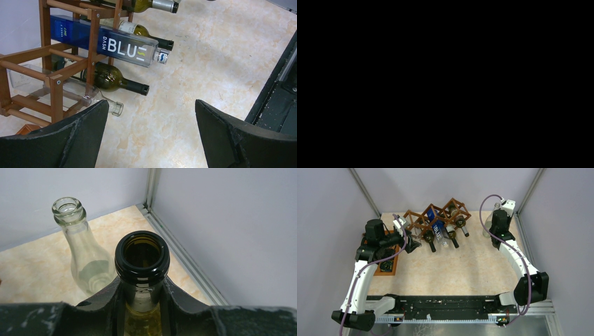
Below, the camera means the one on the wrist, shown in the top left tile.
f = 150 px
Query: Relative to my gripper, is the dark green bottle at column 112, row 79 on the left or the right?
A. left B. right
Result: A.
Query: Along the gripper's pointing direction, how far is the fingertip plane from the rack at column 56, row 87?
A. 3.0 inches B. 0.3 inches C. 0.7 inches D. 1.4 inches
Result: A.
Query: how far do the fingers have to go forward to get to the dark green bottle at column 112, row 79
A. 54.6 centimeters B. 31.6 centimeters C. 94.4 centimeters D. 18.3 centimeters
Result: D.
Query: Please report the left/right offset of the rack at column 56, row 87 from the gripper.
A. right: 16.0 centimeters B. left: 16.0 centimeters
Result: B.
